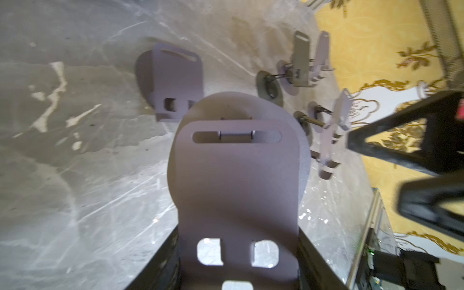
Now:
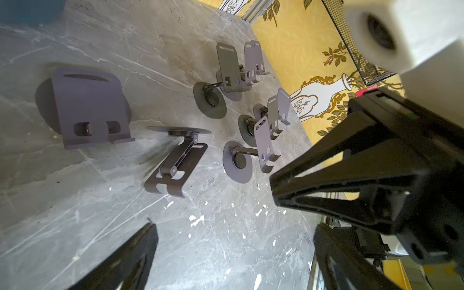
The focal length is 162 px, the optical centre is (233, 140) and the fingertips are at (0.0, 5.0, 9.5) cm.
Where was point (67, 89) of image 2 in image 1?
[163, 64]
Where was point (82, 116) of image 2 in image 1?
[171, 91]
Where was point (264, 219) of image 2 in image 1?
[306, 224]
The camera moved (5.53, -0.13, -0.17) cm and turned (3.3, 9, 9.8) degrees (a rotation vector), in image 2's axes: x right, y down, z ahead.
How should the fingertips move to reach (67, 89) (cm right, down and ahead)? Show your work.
In image 1: (163, 64)
Lens distortion: small
Corrected for the turn = (163, 64) rotated by (-3.3, -9, -9.8) degrees = (120, 85)
Shift in x = 120 - 67 = 53 px
Pixels from centre = 120 - 233 = -113 px
Depth = (focal length × move right - pixels from centre × move ahead) / shift = (162 × 5.53 - (-113) × (-0.17)) / 53 = (895.86 - 19.21) / 53 = 876.65 / 53 = 16.5 cm
Right of the camera ≈ -16.9 cm
Down from the camera ≈ -4.9 cm
From the fingertips = (right, down, depth) - fingertips = (-16.9, -4.9, 16.5) - (0.0, 5.0, 9.5) = (-16.9, -9.9, 7.0) cm
Would closing now pinch that exact spot? no
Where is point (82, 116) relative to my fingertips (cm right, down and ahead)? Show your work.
In image 1: (171, 91)
Lens distortion: small
Corrected for the turn = (171, 91) rotated by (-3.3, -9, -9.8) degrees = (134, 112)
Shift in x = 134 - 82 = 52 px
Pixels from centre = 134 - 233 = -99 px
Depth = (focal length × move right - pixels from centre × move ahead) / shift = (162 × 5.53 - (-99) × (-0.17)) / 52 = (895.86 - 16.83) / 52 = 879.03 / 52 = 16.9 cm
Right of the camera = (x - centre x) × depth / focal length = (82 - 233) × 16.9 / 162 = -15.8 cm
Down from the camera = (y - centre y) × depth / focal length = (116 - 140) × 16.9 / 162 = -2.5 cm
From the fingertips = (right, down, depth) - fingertips = (-15.8, -2.5, 16.9) - (0.0, 5.0, 9.5) = (-15.8, -7.5, 7.4) cm
Would closing now pinch that exact spot? no
